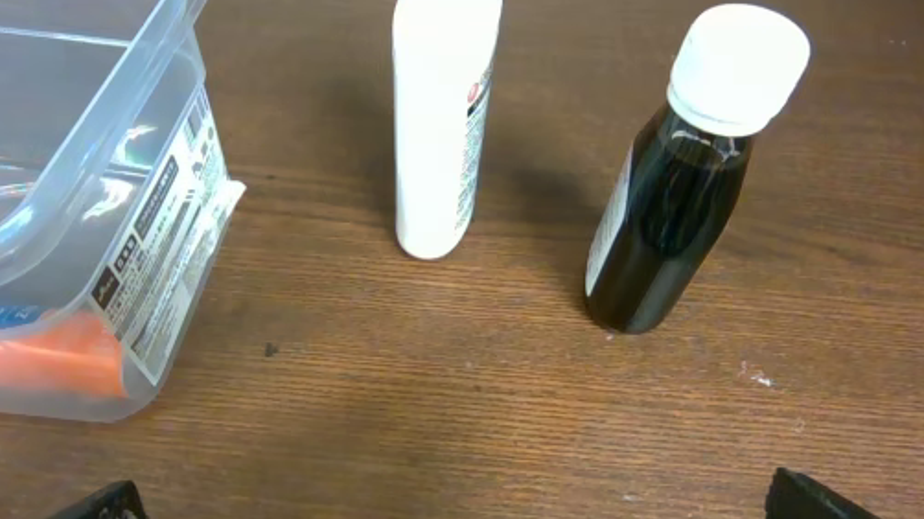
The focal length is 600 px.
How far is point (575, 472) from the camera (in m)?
0.201
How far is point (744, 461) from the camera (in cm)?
20.5
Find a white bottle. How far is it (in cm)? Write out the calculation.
Location: (444, 103)
Opposite edges: (394, 107), (484, 115)
Size in pixels = sqrt((484 - 394)**2 + (115 - 107)**2) = 90 px
Real size ~ 2.9 cm
Distance = focal length * real size / size in pixels = 600 * 2.9 / 90 = 19.3 cm
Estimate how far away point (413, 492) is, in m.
0.195
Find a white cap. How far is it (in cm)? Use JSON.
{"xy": [739, 70], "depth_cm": 14.9}
